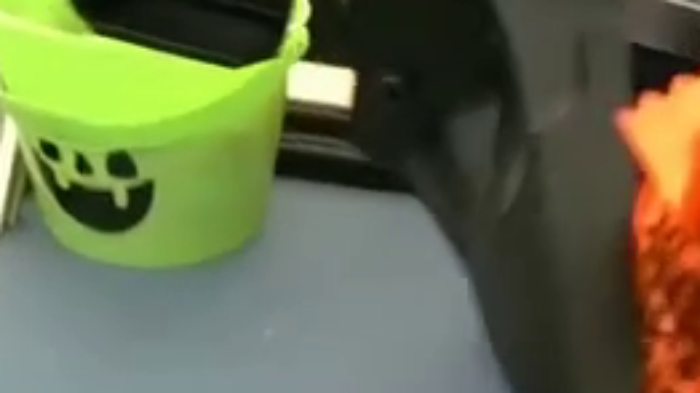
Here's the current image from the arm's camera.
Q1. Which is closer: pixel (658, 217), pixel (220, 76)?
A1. Pixel (658, 217) is in front.

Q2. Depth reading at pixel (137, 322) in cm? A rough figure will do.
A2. It's roughly 39cm from the lens.

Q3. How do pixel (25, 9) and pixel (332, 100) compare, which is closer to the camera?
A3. pixel (25, 9)

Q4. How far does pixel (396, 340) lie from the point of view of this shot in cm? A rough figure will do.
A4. Pixel (396, 340) sits about 39cm away.

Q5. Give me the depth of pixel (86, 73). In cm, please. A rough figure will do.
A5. Approximately 37cm.

